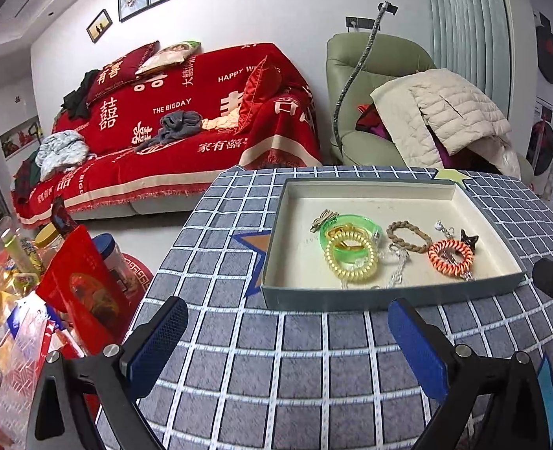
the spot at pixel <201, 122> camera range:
133 cm
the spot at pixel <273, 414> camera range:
14 cm
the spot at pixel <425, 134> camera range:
60 cm
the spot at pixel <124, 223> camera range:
145 cm
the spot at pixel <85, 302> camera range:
35 cm
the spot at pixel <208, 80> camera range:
137 cm
